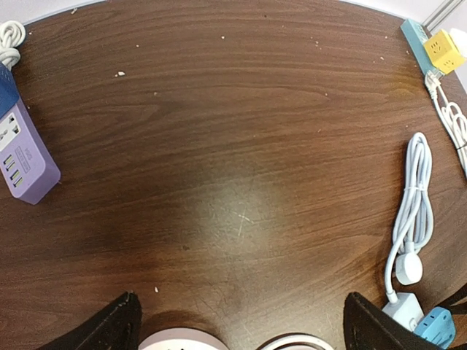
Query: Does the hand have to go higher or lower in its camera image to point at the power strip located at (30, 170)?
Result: Up from the camera's view.
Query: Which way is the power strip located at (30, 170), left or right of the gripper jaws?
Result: For the power strip located at (30, 170), it's left.
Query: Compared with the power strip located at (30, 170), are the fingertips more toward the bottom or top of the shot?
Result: The fingertips are closer to the bottom edge than the power strip located at (30, 170).
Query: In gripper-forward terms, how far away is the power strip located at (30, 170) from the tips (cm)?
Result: Roughly 9.6 cm ahead of the tips.
